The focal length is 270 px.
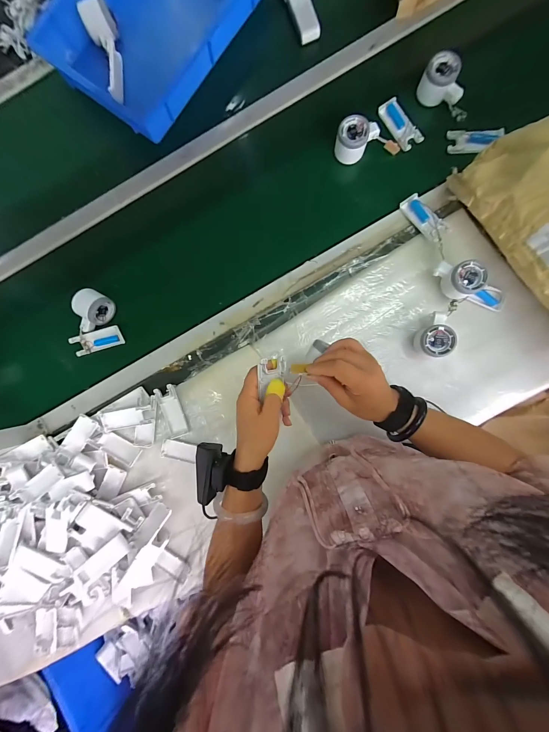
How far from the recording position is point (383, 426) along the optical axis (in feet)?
1.216

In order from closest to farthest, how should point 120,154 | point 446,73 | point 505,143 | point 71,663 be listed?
point 505,143 < point 446,73 < point 120,154 < point 71,663

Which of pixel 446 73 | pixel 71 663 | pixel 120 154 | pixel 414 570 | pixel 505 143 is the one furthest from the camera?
pixel 71 663

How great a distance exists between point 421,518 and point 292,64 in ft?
2.843

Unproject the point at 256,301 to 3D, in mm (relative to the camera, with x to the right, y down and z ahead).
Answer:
(-37, -132, 561)

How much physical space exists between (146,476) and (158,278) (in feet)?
1.761

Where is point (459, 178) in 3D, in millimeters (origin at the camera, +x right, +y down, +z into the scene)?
(332, -338, 491)

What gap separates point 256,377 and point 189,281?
59.2cm

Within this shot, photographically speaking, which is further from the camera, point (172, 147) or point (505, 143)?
point (172, 147)

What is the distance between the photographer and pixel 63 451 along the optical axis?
541mm

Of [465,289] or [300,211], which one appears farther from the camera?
[300,211]

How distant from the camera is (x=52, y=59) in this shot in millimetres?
539

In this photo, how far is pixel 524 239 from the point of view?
1.462 ft

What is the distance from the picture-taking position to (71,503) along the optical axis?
51.0 centimetres

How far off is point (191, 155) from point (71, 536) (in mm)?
802

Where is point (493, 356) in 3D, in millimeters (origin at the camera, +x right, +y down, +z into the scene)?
(406, -18, 505)

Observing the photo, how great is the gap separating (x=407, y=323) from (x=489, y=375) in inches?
6.83

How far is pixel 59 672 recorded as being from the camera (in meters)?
0.648

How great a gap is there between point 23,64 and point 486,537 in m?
1.129

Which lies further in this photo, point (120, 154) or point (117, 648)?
point (117, 648)

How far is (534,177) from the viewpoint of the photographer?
40.7 cm

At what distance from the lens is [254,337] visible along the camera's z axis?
1.816 ft

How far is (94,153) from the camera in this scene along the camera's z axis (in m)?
0.590
